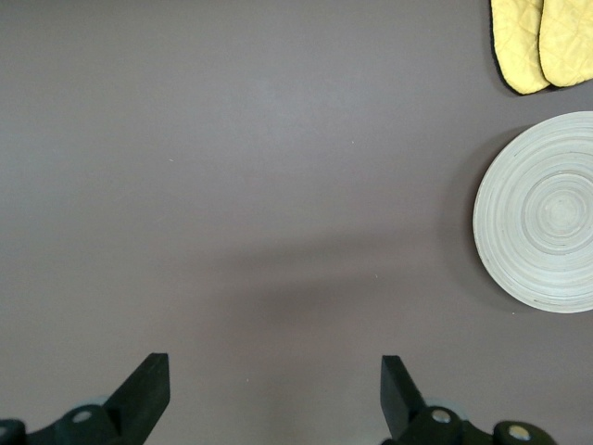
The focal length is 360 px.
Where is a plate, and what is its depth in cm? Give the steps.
Position in the image: (534, 201)
Endpoints: (533, 127), (533, 306)
Apparent span = 306 - 127 = 179 px
Actual span ≈ 26.8 cm
Depth = focal length * actual span / apparent span = 360 * 26.8 / 179 = 53.9 cm
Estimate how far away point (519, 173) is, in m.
0.52
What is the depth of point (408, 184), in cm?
55.0
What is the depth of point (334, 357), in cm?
59.6
